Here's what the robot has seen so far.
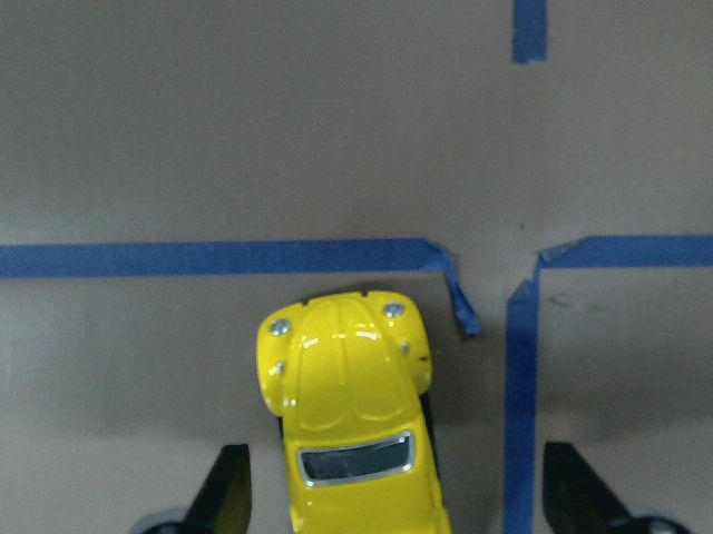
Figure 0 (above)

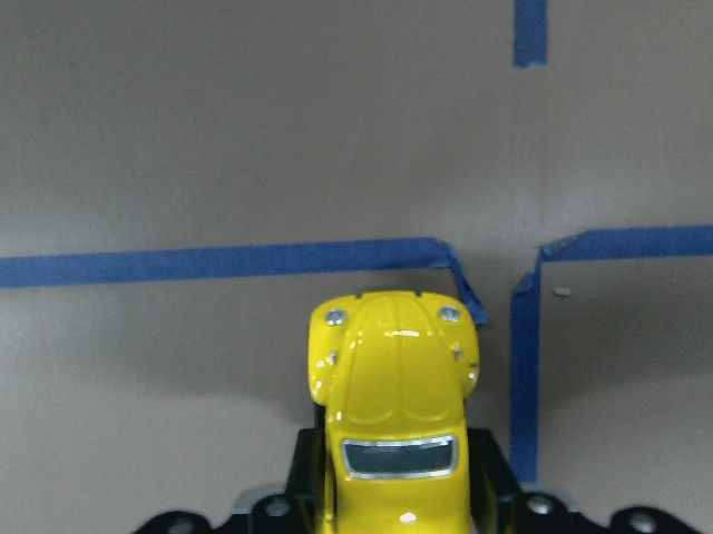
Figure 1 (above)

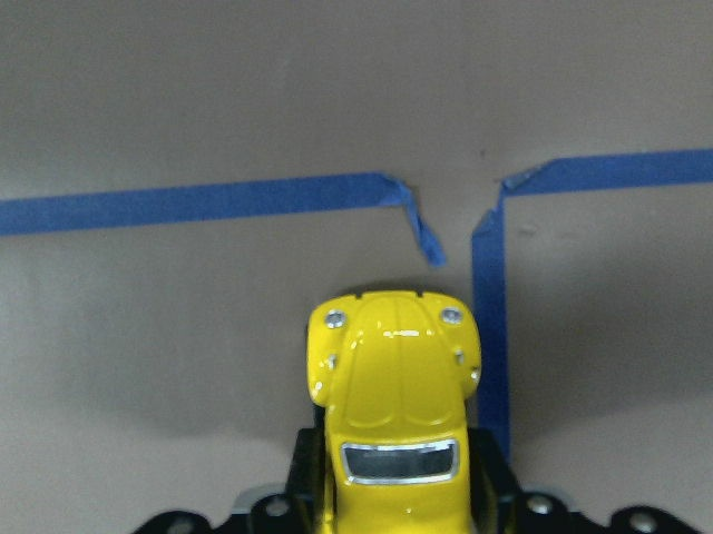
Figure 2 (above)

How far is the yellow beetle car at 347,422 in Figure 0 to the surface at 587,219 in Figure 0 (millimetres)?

96

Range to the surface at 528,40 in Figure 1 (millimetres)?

158

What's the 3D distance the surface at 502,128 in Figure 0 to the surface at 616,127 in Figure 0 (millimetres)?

35

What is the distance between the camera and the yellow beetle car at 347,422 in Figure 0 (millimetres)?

136

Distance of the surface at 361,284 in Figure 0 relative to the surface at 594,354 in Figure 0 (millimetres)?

78

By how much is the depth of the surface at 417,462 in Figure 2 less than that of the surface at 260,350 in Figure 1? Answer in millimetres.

51

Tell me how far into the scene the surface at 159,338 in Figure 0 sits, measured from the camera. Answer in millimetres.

160

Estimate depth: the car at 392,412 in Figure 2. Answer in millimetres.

128

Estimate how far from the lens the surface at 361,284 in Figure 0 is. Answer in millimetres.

161

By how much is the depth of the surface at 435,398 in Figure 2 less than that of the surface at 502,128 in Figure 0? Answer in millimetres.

25

